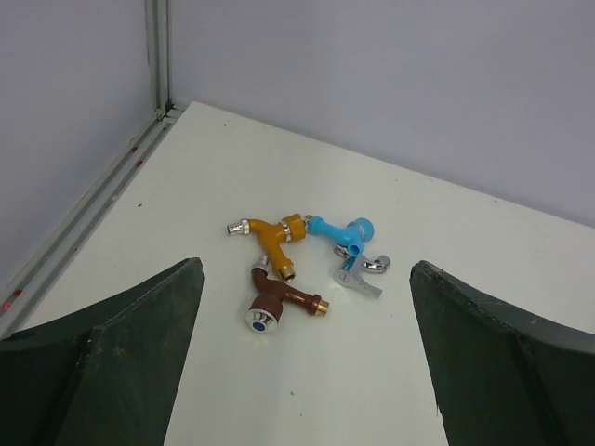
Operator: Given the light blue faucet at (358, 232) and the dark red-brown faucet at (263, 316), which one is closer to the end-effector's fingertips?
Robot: The dark red-brown faucet.
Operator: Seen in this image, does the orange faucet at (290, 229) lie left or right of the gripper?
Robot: Left.
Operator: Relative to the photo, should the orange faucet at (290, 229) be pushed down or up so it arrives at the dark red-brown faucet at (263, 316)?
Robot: Down.
